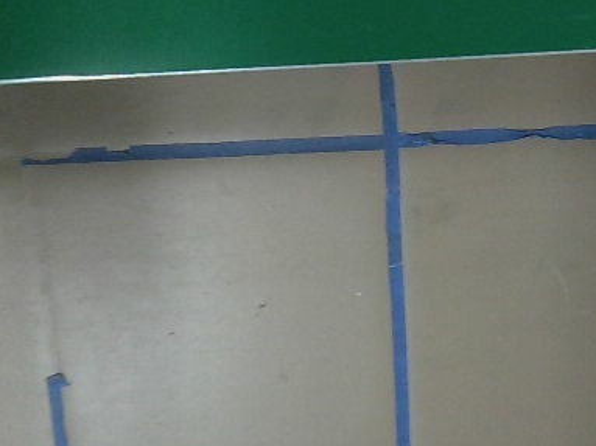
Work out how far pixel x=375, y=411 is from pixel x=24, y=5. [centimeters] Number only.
34.1
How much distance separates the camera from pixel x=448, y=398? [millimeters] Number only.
501
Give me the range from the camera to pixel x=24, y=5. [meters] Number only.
0.411
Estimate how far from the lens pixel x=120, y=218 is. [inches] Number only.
19.9
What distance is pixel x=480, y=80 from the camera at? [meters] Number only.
0.460
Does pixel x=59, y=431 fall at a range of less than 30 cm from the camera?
No
